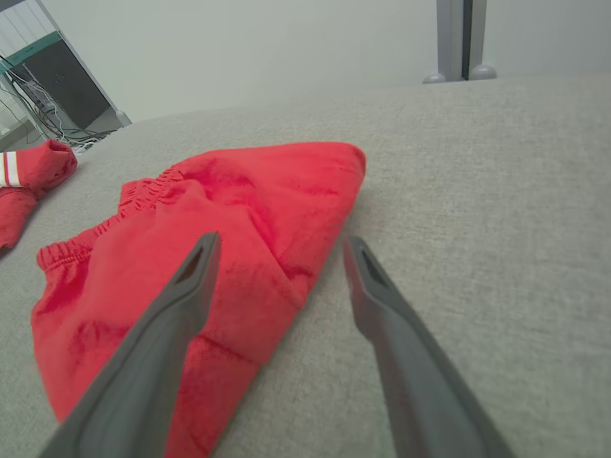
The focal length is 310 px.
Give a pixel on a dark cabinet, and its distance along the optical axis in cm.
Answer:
(64,83), 158.3 cm

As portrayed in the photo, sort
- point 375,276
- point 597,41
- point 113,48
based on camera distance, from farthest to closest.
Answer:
point 113,48
point 597,41
point 375,276

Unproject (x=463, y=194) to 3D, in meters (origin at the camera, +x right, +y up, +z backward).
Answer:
(0.082, 0.018, -0.167)

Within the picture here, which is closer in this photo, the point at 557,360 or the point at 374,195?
the point at 557,360

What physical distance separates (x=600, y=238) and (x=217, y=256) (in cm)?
15.3

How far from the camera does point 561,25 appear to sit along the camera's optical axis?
424mm

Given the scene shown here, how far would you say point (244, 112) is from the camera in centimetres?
35.5

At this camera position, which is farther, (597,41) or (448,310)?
(597,41)

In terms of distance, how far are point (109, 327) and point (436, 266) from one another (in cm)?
13.6

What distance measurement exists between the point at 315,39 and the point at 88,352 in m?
0.600

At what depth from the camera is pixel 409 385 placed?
0.209ft

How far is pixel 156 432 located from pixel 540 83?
30.2 cm

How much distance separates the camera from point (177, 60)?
28.01 inches

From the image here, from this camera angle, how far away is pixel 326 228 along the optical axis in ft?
0.456

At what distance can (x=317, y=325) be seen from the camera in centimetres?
13.8

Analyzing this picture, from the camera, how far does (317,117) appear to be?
285 mm

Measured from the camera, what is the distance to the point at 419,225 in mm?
160

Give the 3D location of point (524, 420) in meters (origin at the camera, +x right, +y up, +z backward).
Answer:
(0.068, -0.060, -0.098)
